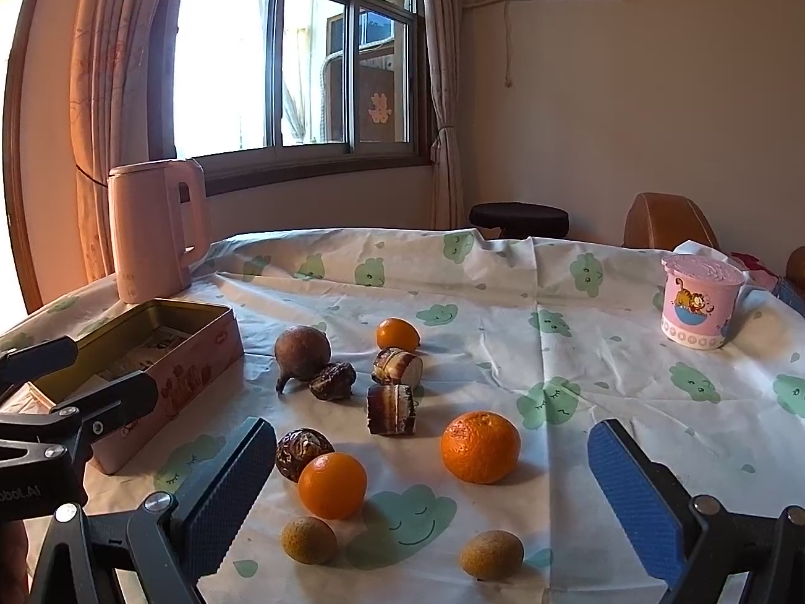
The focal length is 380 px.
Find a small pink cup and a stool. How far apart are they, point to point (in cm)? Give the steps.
Small pink cup: pixel (702, 285), depth ≈ 31.4 cm
Stool: pixel (520, 221), depth ≈ 204.7 cm
Difference across the image ≈ 52.9 cm
Depth difference = 204.7 − 31.4 = 173.3 cm
Distance = √(difference across the image² + depth difference²) = √(52.9² + 173.3²) = 181.2 cm
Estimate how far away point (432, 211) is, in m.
2.515
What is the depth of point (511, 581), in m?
0.144
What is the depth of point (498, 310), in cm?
43.5
